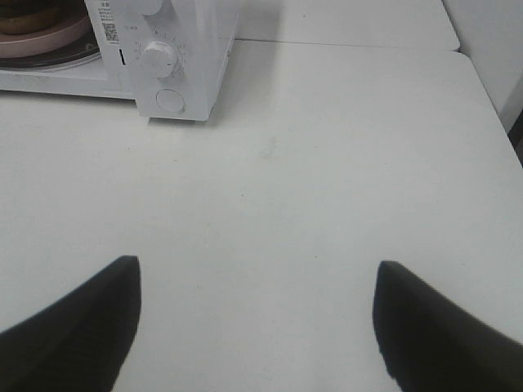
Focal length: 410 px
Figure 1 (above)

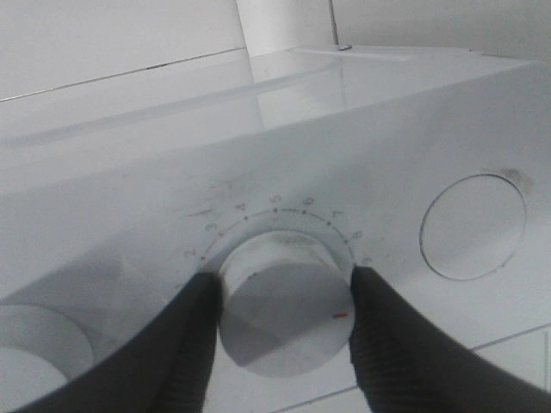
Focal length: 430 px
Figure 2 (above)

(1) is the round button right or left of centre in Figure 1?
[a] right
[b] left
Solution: [b] left
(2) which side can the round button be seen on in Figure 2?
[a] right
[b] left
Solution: [a] right
